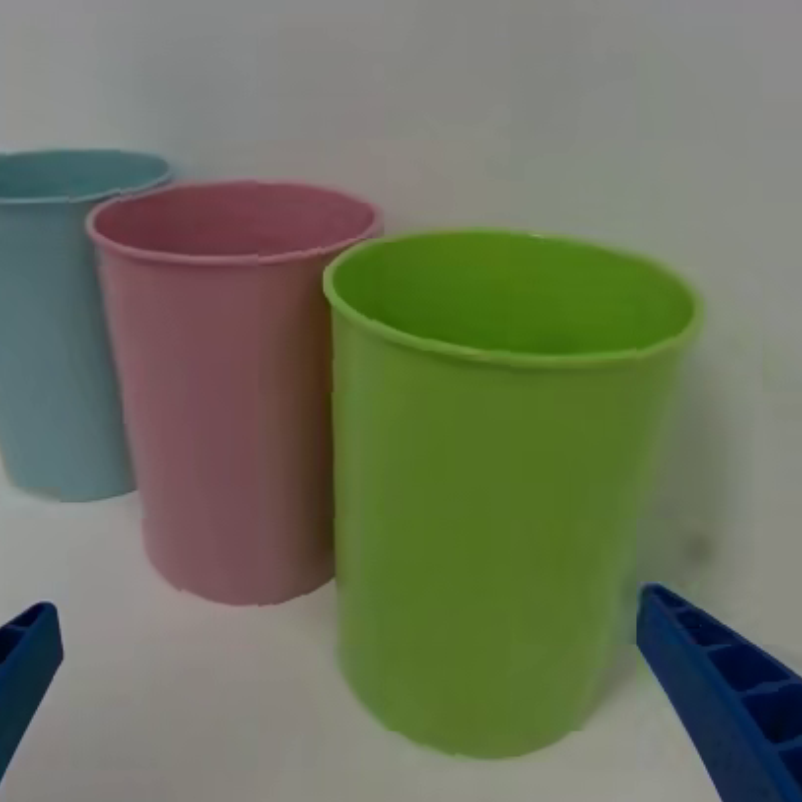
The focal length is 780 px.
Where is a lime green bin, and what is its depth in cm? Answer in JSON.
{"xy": [495, 442], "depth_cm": 29.0}
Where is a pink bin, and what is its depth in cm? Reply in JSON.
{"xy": [219, 328], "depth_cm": 37.5}
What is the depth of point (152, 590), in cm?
47.8
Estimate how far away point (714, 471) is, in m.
0.420
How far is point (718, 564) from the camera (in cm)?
43.8
